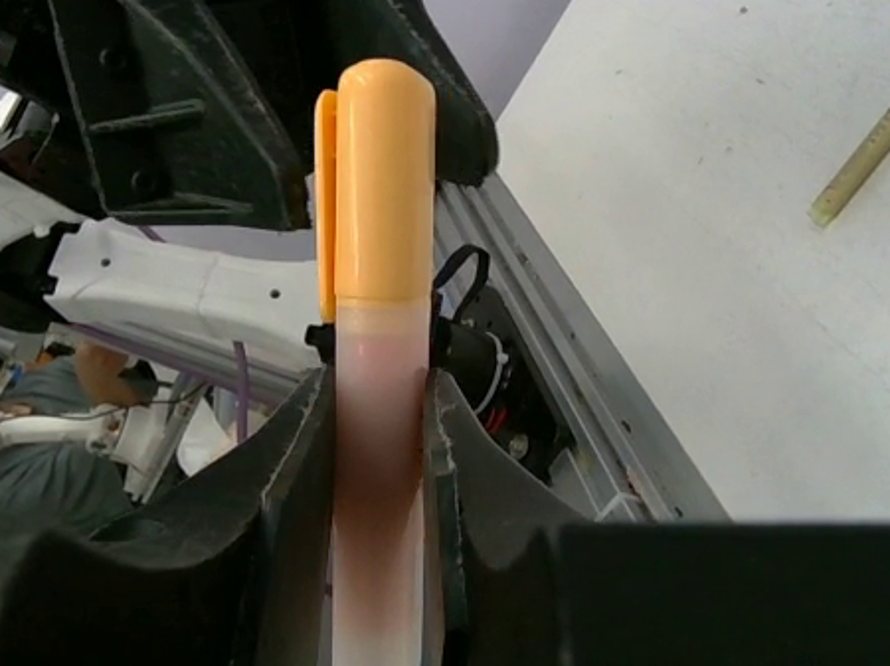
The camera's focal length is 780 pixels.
Operator: How long is it, the orange-yellow pen cap at (x=386, y=103)? Tell me briefly.
Robot: Somewhere around 3.9 centimetres.
Operator: How wide is the orange-yellow pen cap at (x=386, y=103) where the fingers would close on it? Tell me briefly.
Robot: roughly 1.6 centimetres
Operator: Can you tell how far the orange-yellow pen cap at (x=386, y=103) is from the camera? Tell me briefly.
Robot: The orange-yellow pen cap at (x=386, y=103) sits about 12.6 centimetres away.
